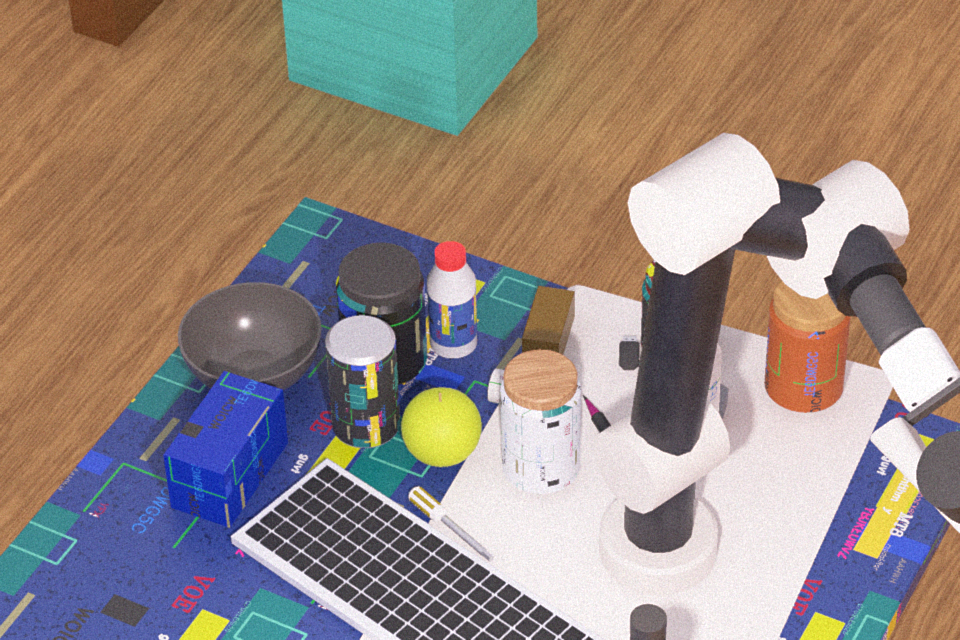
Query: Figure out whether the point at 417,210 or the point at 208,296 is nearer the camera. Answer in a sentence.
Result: The point at 208,296 is nearer the lens.
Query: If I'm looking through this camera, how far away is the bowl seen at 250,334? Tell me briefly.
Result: Maybe 283 cm.
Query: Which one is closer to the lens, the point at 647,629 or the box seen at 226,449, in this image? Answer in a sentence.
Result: The point at 647,629 is closer to the camera.
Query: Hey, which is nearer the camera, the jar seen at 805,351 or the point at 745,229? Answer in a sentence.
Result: The point at 745,229 is nearer the lens.
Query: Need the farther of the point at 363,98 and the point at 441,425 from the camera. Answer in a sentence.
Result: The point at 363,98, it's more distant.
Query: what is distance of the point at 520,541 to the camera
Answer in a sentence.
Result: I'd estimate 264 cm.
